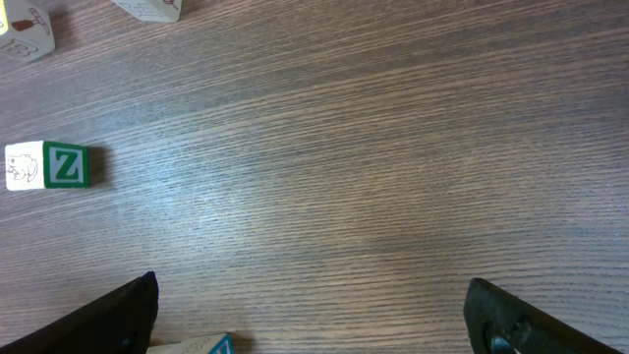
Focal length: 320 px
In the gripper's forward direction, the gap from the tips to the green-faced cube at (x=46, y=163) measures 11 centimeters.
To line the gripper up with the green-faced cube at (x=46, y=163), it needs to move 16 centimeters left.
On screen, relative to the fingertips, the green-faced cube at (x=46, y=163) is higher.
